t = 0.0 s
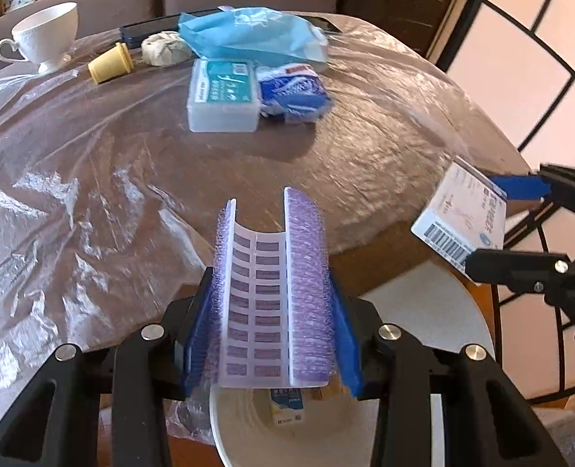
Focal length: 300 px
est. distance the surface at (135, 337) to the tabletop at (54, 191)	153 mm
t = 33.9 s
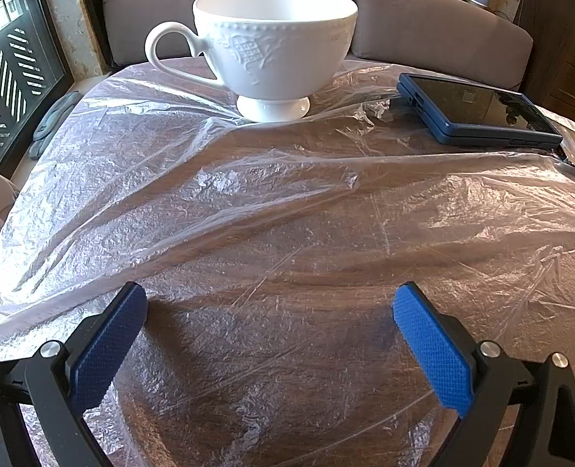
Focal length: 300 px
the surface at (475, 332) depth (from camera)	105 mm
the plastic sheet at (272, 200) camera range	133 mm
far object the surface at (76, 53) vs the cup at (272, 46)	the surface at (76, 53)
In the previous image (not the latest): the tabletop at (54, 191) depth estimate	154 mm
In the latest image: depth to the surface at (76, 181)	134 mm
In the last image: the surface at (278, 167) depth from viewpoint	143 mm
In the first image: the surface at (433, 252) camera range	193 mm
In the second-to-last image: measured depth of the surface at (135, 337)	70 mm
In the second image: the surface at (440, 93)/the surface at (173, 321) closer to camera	the surface at (173, 321)
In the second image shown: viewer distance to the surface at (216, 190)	134 mm
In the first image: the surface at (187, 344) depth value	71 mm
